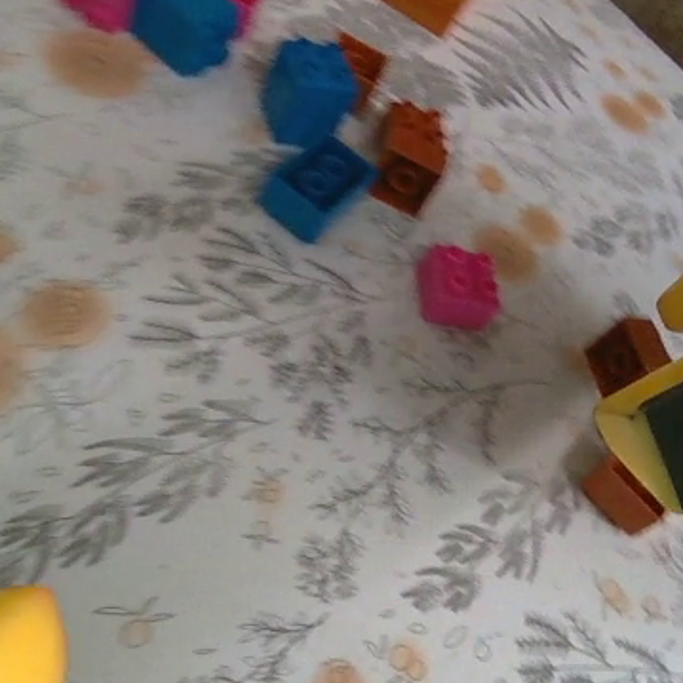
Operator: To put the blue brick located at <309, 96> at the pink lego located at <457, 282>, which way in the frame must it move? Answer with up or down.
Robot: Down.
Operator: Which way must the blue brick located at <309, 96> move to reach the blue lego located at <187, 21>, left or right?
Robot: Left.
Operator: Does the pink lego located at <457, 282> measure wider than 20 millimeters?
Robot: Yep.
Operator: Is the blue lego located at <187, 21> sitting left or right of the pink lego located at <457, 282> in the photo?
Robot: Left.
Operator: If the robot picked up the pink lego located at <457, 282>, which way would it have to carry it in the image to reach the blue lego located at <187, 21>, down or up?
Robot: Up.
